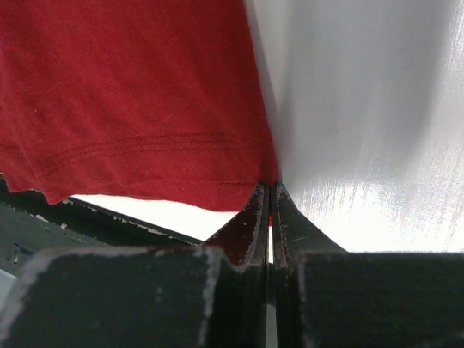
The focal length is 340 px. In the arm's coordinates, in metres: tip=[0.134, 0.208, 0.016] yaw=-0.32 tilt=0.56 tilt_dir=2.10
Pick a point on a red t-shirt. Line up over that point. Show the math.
Red t-shirt: pixel (124, 55)
Where the gripper would land: (278, 175)
Gap right in the image ~ -0.074 m
Gap up in the image ~ 0.047 m
Image right, in the arm's axes = (cos(yaw), sin(yaw)) = (cos(-0.32), sin(-0.32)) = (0.949, -0.315)
Image up, in the arm's axes = (-sin(yaw), cos(yaw)) = (0.315, 0.949)
Move = gap right * image right + gap up * image up = -0.074 * (0.949, -0.315) + 0.047 * (0.315, 0.949) = (-0.055, 0.068) m
Goal = tip + move = (0.134, 0.208) + (-0.055, 0.068) = (0.079, 0.276) m
Length of the move = sqrt((-0.055)**2 + 0.068**2) = 0.087 m
Already lined up (within 0.02 m)? 0.087 >= 0.02, so no
